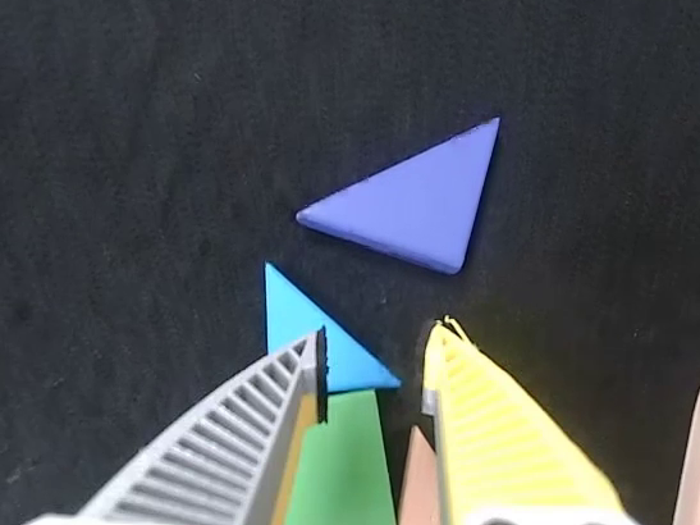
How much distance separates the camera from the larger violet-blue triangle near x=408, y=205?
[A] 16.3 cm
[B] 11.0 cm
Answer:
[A] 16.3 cm
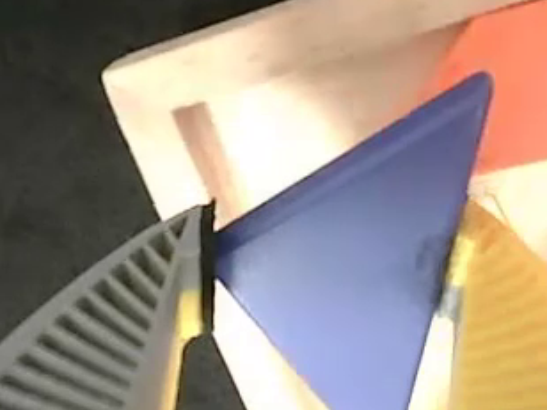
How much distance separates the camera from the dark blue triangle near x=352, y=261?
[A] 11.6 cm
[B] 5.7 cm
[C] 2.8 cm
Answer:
[A] 11.6 cm
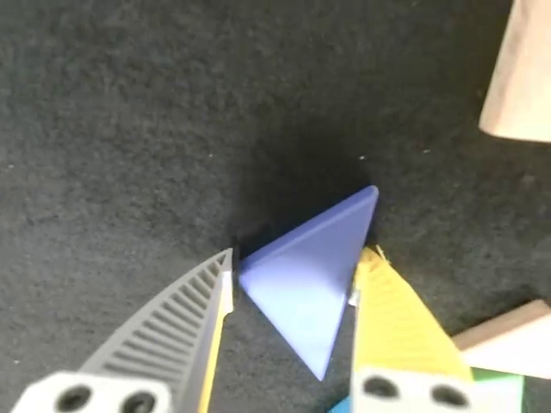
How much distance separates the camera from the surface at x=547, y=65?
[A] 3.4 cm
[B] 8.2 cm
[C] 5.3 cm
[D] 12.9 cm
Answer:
[B] 8.2 cm
